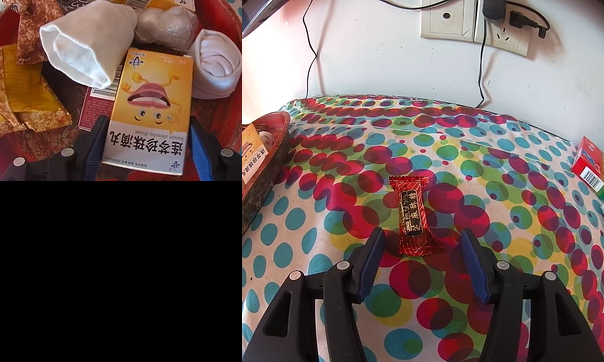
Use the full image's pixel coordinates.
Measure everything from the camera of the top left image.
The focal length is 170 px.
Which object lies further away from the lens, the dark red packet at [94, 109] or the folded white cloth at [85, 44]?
the dark red packet
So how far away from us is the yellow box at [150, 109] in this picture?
10.7cm
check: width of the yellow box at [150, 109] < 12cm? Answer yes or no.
yes
